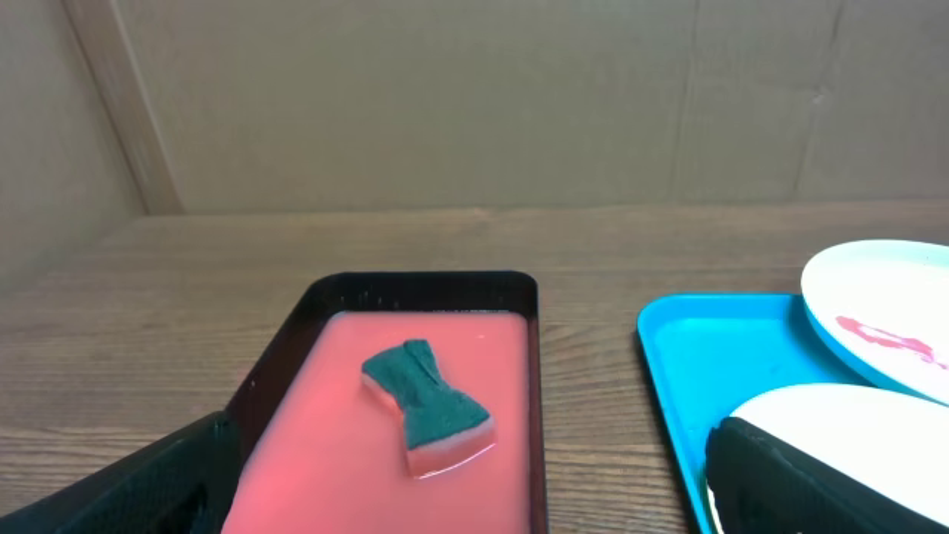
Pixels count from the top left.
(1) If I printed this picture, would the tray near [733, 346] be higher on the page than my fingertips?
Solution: Yes.
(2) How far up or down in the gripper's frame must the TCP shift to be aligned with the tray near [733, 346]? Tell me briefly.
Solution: It's 0.136 m down in the gripper's frame.
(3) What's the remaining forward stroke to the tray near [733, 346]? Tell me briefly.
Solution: Around 0.223 m to go.
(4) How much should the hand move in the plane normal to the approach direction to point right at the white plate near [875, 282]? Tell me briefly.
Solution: Move 0.328 m right and 0.110 m down.
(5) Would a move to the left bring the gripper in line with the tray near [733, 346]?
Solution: No
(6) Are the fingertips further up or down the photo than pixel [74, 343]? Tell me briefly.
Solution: In the photo, the fingertips appear further down.
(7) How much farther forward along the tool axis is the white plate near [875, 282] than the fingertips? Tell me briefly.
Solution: 0.276 m.
